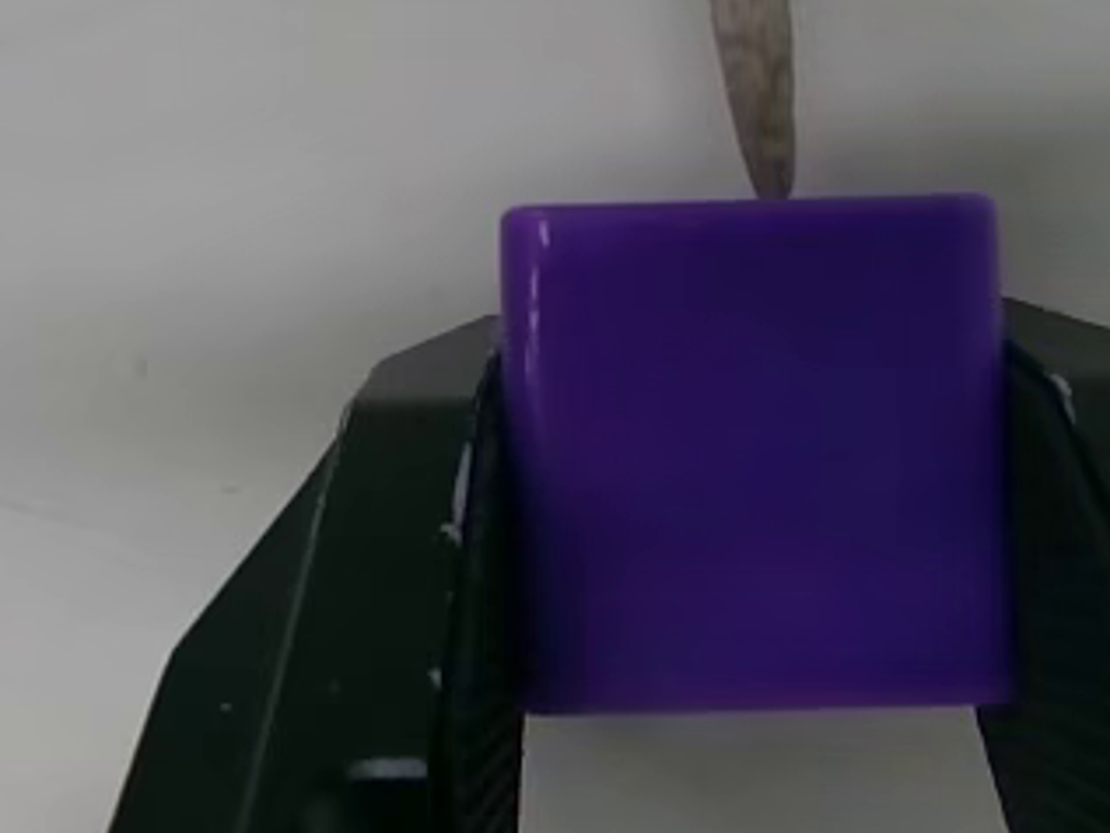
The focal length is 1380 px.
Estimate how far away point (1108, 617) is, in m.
0.07
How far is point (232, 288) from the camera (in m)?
0.10
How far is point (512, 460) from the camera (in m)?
0.08
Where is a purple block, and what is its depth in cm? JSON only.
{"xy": [754, 446], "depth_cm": 7.7}
